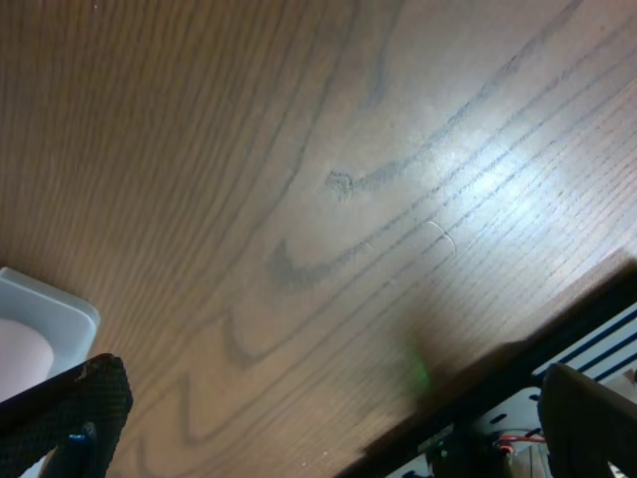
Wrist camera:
Input: Distance from camera: which is greater, pixel 615,365 or pixel 593,442?
Output: pixel 615,365
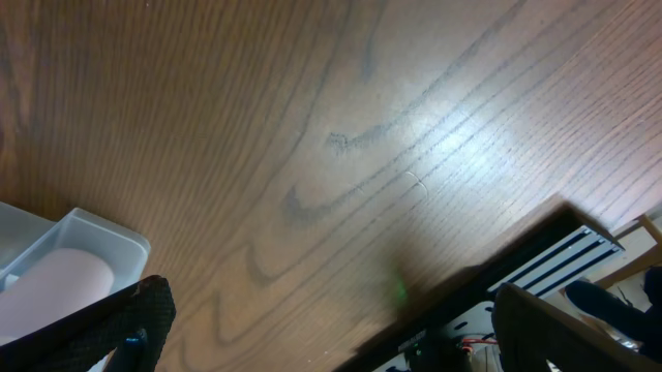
Input: Distance from camera: which is greater, pixel 421,328 or pixel 598,71?
Output: pixel 421,328
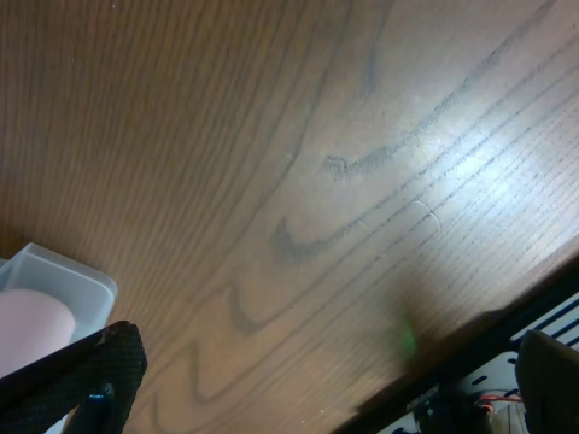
Input: Distance from camera: which is greater, pixel 290,99 or pixel 416,195?
Output: pixel 416,195
